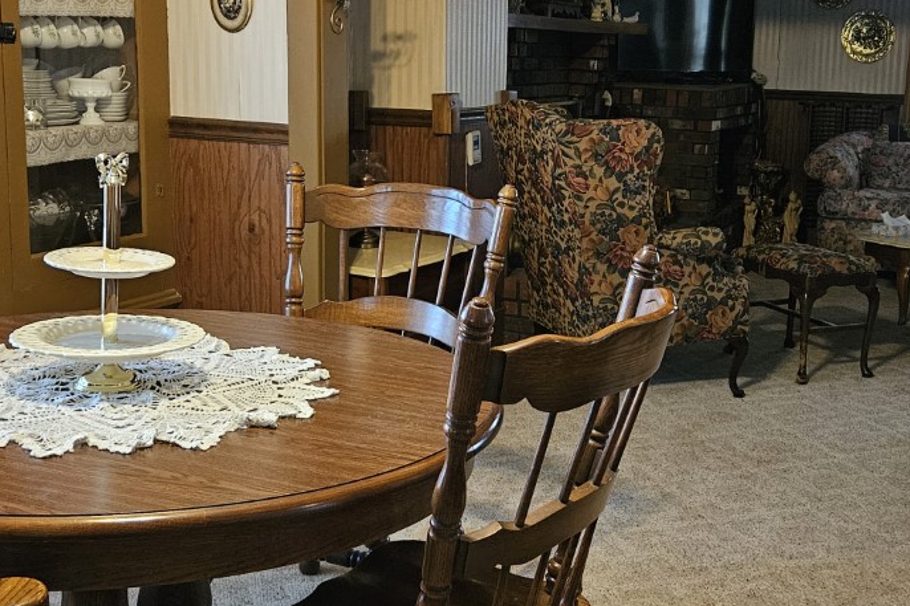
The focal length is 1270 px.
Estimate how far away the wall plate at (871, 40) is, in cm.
771.0
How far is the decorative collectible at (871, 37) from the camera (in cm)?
771.0
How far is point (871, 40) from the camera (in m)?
7.70
